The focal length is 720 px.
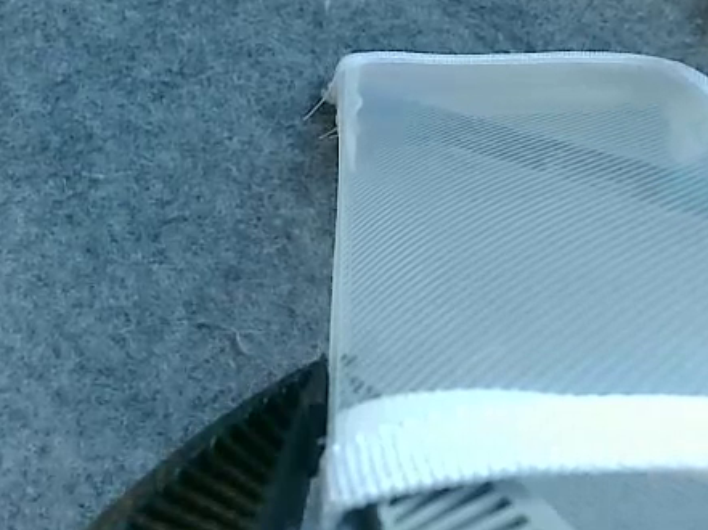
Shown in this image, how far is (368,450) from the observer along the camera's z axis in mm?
98

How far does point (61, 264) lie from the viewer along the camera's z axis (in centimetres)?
26.7

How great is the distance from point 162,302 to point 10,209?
0.07 metres

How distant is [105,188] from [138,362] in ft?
0.22

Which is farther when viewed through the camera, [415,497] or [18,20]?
[18,20]

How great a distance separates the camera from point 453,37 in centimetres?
28.3

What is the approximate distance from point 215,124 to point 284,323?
0.08m

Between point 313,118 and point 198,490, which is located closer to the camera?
point 198,490

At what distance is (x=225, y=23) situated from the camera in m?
0.28

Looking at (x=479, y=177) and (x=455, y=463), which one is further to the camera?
(x=479, y=177)

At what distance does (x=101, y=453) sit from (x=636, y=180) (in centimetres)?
21.8

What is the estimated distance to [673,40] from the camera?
0.934 feet

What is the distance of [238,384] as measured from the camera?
0.26 meters

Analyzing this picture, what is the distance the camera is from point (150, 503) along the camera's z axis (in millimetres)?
91

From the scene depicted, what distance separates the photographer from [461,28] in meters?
0.28

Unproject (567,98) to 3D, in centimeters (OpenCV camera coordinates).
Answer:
(8.2, -6.4, 28.2)

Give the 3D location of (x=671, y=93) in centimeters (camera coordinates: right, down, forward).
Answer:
(12.2, -6.6, 28.2)

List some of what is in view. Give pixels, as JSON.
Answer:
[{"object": "pouch", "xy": [562, 244]}]
